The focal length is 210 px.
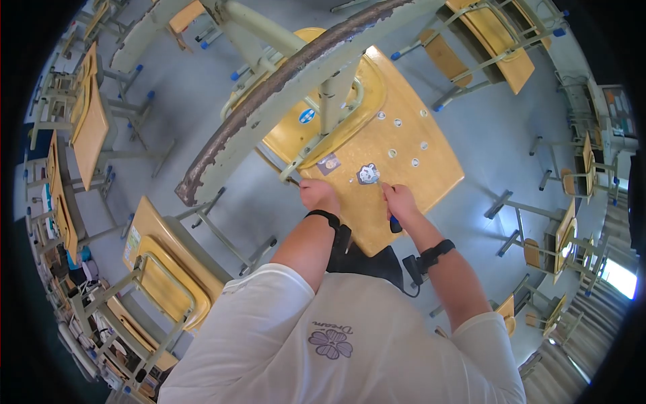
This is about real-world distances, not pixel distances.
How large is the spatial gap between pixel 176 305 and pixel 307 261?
25.74 inches

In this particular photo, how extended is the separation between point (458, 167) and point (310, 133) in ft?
1.50

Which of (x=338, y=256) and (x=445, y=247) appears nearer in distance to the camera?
(x=445, y=247)

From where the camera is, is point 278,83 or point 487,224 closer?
point 278,83

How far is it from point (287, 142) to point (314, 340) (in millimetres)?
450

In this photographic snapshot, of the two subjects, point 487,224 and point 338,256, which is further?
point 487,224

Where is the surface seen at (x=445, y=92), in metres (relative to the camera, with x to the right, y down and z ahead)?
(0.868, -0.831, 1.222)

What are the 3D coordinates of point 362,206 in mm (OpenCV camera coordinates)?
(85, 9, 556)

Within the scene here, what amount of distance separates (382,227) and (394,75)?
0.45 metres

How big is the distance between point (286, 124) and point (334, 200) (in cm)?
22.9

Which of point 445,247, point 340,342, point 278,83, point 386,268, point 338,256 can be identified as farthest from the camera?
point 386,268

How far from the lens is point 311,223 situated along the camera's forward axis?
36.6cm

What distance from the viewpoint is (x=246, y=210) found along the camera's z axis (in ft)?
3.91

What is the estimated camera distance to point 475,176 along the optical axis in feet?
4.89

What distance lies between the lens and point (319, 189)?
1.642 feet

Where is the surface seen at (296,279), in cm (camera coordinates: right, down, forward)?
(-4.6, 10.3, 26.4)

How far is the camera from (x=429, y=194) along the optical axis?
56.2cm

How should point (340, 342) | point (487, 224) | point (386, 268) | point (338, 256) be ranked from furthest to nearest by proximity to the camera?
point (487, 224), point (386, 268), point (338, 256), point (340, 342)

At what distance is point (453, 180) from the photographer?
0.56 metres

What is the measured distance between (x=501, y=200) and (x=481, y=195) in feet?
1.07

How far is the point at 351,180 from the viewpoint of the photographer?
0.54 metres

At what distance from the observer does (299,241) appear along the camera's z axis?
0.32 metres

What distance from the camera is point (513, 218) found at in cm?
158.7
